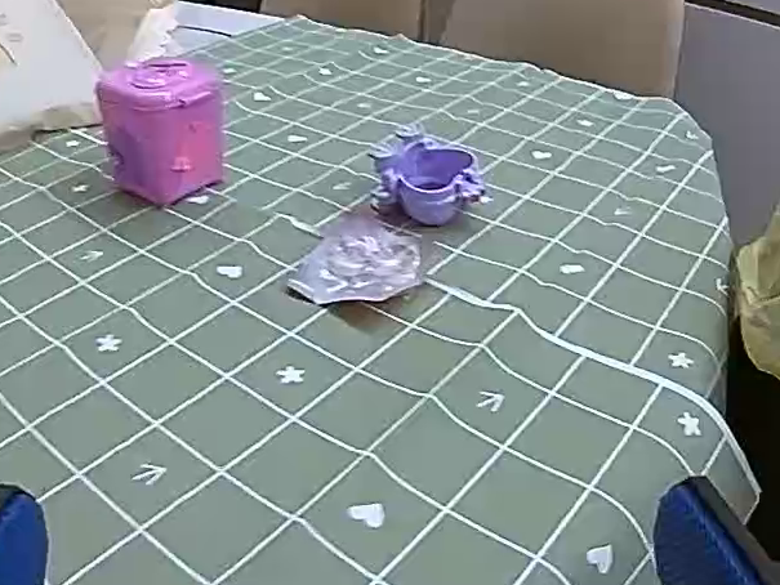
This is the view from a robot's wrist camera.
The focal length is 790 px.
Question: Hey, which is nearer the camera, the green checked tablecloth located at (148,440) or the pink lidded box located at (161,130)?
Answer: It's the green checked tablecloth.

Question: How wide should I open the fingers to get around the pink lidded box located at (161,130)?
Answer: Just about 9.0 centimeters.

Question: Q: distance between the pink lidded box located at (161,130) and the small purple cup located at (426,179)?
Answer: About 19.7 centimeters, straight-line.

